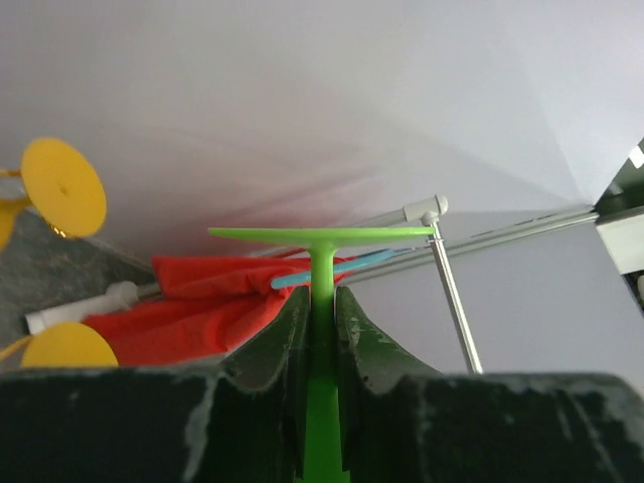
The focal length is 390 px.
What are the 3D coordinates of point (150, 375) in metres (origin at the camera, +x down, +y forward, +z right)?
(0.012, 0.033, -0.015)

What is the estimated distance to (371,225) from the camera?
59.1 cm

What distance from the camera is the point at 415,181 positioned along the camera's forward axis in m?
0.673

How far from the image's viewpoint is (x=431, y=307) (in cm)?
93.7

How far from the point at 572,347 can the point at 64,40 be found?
1.002 m

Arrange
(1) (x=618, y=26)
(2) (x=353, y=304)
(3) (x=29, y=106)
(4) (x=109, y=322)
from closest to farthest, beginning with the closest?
(2) (x=353, y=304) → (3) (x=29, y=106) → (1) (x=618, y=26) → (4) (x=109, y=322)

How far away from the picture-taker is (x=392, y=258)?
987 mm

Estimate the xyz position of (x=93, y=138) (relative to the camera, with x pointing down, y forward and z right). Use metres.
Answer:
(-0.122, 0.462, -0.279)

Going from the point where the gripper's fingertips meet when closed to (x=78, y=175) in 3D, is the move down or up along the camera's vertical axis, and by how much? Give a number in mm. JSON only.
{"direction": "up", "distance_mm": 71}

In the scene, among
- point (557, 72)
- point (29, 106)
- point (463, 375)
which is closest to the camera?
point (463, 375)

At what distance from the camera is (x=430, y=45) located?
16.97 inches

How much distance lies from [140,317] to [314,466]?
49.6 cm

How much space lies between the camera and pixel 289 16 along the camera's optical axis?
1.236 ft

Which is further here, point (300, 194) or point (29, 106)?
point (300, 194)

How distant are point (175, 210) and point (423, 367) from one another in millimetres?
601

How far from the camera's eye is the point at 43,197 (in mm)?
270

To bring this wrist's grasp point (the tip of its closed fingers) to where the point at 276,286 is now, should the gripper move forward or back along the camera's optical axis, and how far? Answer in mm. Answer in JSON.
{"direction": "forward", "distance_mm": 284}

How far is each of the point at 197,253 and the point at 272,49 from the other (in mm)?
454

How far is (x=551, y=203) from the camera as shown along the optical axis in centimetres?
86.2

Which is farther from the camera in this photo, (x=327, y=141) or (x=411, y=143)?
(x=411, y=143)

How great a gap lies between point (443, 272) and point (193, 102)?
15.86 inches

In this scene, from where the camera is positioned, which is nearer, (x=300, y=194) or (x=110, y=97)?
(x=110, y=97)

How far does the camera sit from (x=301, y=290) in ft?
0.443

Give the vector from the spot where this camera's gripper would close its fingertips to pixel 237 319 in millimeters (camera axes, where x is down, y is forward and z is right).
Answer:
(76, 325, -107)

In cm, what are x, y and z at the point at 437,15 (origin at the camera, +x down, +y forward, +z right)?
(-23.1, 40.0, 11.2)

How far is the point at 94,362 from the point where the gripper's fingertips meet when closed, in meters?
0.206

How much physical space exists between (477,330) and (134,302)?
2.346ft
